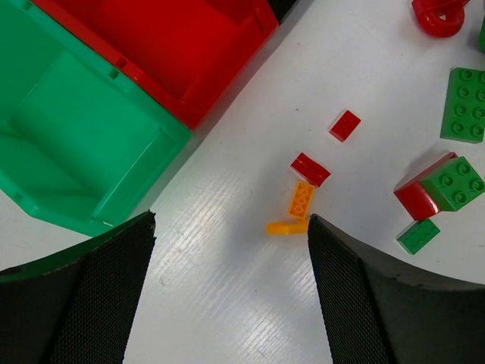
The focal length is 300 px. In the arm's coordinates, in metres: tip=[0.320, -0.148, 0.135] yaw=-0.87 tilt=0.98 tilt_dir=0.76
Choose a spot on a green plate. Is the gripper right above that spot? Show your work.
Green plate: pixel (464, 105)
Where the gripper would land: (248, 215)
Gap right in the picture ≈ 0.188 m
Gap up in the picture ≈ 0.099 m
Picture right, in the arm's axes = (cos(yaw), sin(yaw)) = (cos(-0.87), sin(-0.87)) = (0.645, -0.764)
Picture up, in the arm's axes = (-sin(yaw), cos(yaw)) = (0.764, 0.645)
Move = gap right × picture right + gap up × picture up = 0.188 × (0.645, -0.764) + 0.099 × (0.764, 0.645) = (0.197, -0.080) m
New position = tip + move = (0.320, -0.148) + (0.197, -0.080) = (0.517, -0.228) m
Distance to move = √(0.197² + (-0.080)²) = 0.213 m
Lined up (within 0.02 m)? 0.213 ≥ 0.02, so no
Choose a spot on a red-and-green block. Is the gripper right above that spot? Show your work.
Red-and-green block: pixel (443, 186)
Where the gripper would land: (248, 215)
Gap right in the picture ≈ 0.153 m
Gap up in the picture ≈ 0.025 m
Picture right, in the arm's axes = (cos(yaw), sin(yaw)) = (cos(-0.87), sin(-0.87)) = (0.645, -0.764)
Picture up, in the arm's axes = (-sin(yaw), cos(yaw)) = (0.764, 0.645)
Move = gap right × picture right + gap up × picture up = 0.153 × (0.645, -0.764) + 0.025 × (0.764, 0.645) = (0.118, -0.101) m
New position = tip + move = (0.320, -0.148) + (0.118, -0.101) = (0.438, -0.249) m
Distance to move = √(0.118² + (-0.101)²) = 0.155 m
Lined up (within 0.02 m)? 0.155 ≥ 0.02, so no
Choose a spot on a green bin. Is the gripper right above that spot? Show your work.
Green bin: pixel (83, 136)
Where the gripper would land: (248, 215)
Gap right in the picture ≈ -0.163 m
Gap up in the picture ≈ 0.075 m
Picture right, in the arm's axes = (cos(yaw), sin(yaw)) = (cos(-0.87), sin(-0.87)) = (0.645, -0.764)
Picture up, in the arm's axes = (-sin(yaw), cos(yaw)) = (0.764, 0.645)
Move = gap right × picture right + gap up × picture up = -0.163 × (0.645, -0.764) + 0.075 × (0.764, 0.645) = (-0.048, 0.173) m
New position = tip + move = (0.320, -0.148) + (-0.048, 0.173) = (0.272, 0.025) m
Distance to move = √((-0.048)² + 0.173²) = 0.180 m
Lined up (within 0.02 m)? 0.180 ≥ 0.02, so no
